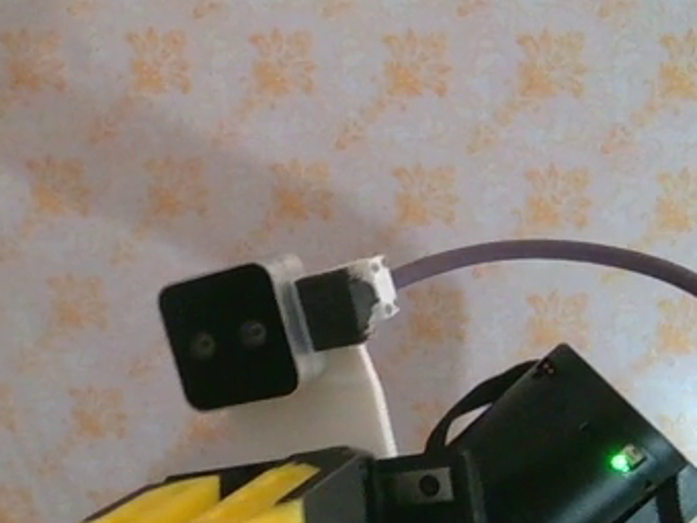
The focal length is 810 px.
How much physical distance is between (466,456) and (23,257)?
491 mm

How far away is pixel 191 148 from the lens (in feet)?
1.990

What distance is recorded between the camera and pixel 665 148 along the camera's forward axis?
622 mm

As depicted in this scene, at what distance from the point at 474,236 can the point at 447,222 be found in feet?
0.075

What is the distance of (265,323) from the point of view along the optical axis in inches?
9.32

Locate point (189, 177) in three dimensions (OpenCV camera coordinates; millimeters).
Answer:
(-121, -64, 610)

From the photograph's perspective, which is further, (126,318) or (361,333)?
(126,318)

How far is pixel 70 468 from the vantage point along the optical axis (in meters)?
0.650

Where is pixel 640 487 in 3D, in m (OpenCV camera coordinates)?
(0.095, 0.075, 0.278)

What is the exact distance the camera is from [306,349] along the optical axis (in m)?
0.239

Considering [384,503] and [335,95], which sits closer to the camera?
[384,503]

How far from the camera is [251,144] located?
23.94 inches

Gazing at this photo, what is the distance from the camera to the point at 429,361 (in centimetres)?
64.7

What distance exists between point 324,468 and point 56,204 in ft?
1.585

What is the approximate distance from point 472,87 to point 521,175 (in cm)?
7.4

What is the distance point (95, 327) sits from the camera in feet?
2.061

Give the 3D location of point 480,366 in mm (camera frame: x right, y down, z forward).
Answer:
(101, 83, 649)

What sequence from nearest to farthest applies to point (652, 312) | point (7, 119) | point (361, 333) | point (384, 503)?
point (384, 503) → point (361, 333) → point (7, 119) → point (652, 312)

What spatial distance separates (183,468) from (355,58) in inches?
13.89

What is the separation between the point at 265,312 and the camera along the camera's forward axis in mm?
237

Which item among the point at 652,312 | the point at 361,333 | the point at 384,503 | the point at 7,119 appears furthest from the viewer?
the point at 652,312

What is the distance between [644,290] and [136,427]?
1.348 ft

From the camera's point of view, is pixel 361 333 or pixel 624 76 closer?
pixel 361 333
